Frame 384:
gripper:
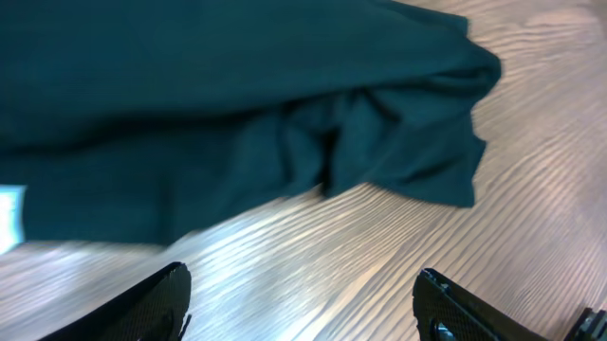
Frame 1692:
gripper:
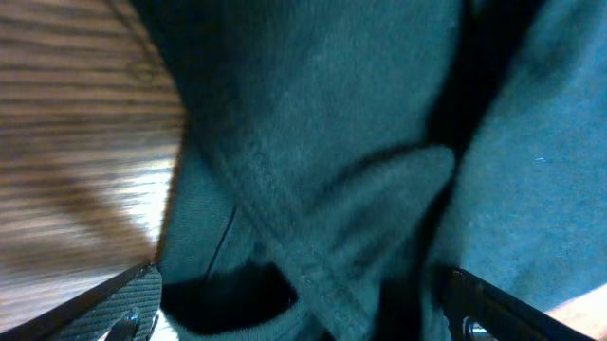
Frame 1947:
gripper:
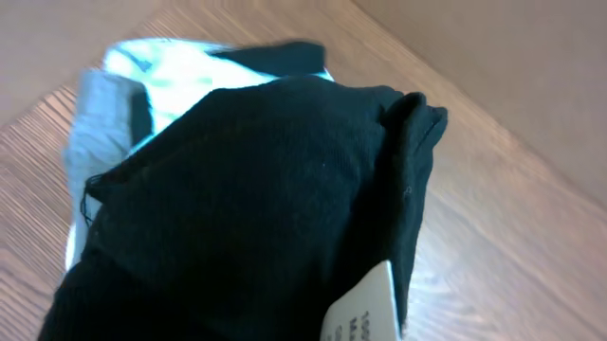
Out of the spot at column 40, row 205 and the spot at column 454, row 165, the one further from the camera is the spot at column 454, row 165.
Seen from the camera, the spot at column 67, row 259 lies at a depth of 0.332 m.
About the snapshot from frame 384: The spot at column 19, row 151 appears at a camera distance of 0.172 m.
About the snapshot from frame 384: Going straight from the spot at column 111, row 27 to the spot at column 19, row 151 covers 0.093 m.
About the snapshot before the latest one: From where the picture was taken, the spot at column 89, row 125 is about 0.076 m away.
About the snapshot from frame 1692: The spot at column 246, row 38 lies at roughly 0.077 m from the camera.
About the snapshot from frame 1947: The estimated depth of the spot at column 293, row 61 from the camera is 0.316 m.
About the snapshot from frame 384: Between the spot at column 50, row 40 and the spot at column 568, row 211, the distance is 0.563 m.
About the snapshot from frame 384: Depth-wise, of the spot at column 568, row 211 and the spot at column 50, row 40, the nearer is the spot at column 50, row 40.
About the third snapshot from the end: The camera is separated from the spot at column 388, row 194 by 0.280 m.
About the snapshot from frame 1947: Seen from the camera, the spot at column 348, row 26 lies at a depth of 0.466 m.
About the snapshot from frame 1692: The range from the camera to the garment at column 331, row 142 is 0.094 m.
